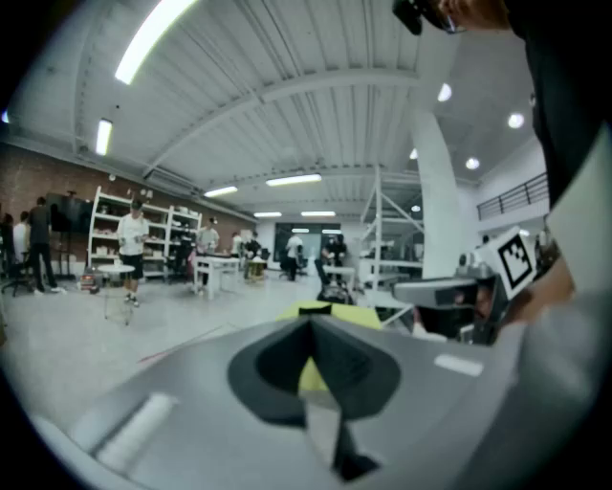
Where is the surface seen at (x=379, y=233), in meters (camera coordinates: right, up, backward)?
(0.671, 0.122, -1.283)

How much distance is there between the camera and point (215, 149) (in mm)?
2234

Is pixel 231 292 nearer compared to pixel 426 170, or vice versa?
pixel 426 170

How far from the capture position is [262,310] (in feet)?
7.675

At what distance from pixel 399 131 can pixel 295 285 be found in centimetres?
440.1

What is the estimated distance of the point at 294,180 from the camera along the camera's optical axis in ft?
9.227

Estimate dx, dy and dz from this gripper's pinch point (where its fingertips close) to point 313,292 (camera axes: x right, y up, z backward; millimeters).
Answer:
(121, -1209, -3677)

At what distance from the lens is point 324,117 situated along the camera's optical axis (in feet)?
5.193

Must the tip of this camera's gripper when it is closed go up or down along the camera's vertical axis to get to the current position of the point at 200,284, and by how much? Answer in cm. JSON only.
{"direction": "down", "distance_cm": 80.6}

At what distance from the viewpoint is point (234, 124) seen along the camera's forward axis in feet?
5.527

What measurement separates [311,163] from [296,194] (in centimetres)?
183.2

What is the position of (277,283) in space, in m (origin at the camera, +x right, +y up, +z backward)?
(-0.963, -1.196, -4.393)

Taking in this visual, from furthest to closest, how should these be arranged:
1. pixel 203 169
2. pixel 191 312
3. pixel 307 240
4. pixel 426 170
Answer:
pixel 307 240, pixel 203 169, pixel 191 312, pixel 426 170

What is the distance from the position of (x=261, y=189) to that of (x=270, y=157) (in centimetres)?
169.3

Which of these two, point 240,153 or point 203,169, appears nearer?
point 240,153

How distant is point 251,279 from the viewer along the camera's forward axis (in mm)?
3905

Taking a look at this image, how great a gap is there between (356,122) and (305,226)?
4706mm

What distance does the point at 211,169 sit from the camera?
2.953 m

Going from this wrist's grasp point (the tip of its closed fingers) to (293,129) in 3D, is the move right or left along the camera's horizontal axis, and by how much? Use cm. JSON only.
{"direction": "left", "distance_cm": 24.4}

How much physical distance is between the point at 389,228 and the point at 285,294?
2755mm

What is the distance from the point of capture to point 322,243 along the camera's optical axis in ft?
19.857

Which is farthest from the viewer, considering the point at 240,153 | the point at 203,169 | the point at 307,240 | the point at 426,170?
the point at 307,240

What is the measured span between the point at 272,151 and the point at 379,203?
2.266 m

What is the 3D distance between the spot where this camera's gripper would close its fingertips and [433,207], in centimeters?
141.0

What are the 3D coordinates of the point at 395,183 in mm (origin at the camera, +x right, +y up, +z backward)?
(923, 665, -1324)

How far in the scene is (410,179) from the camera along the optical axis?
124.0cm
